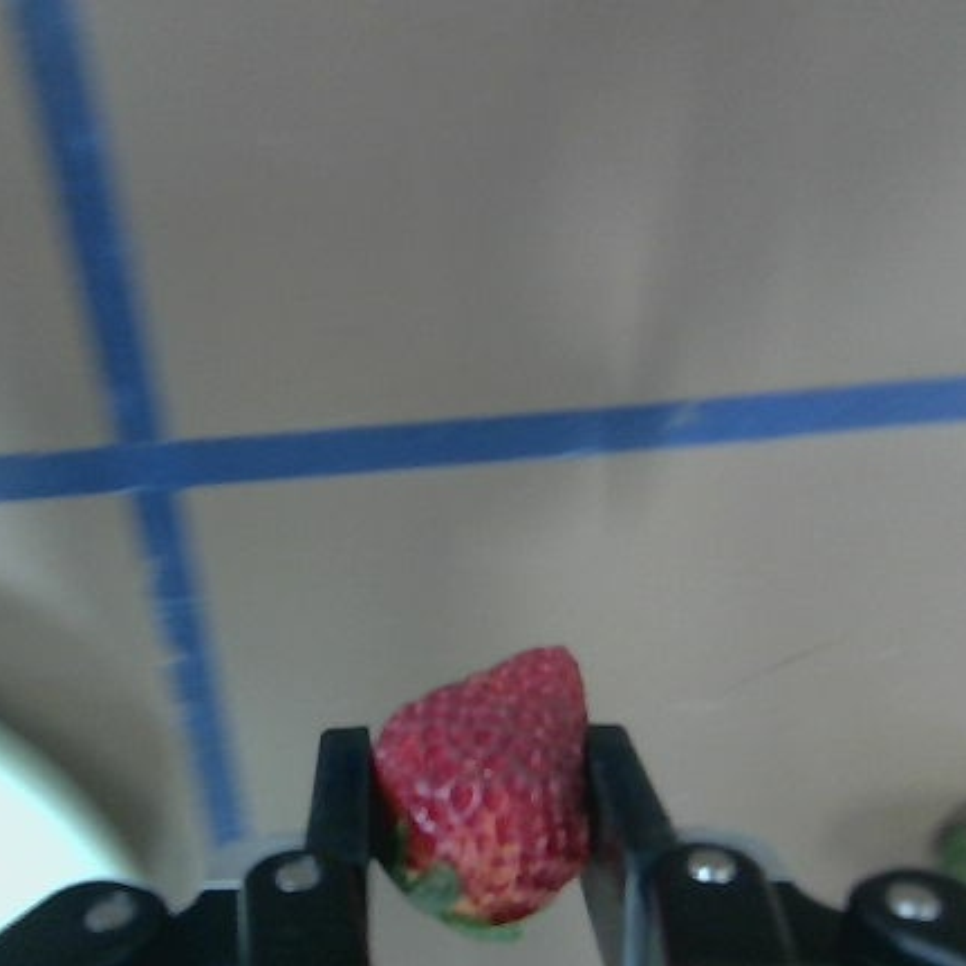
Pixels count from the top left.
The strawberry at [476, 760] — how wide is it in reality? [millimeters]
25mm
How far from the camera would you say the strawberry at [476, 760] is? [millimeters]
126mm
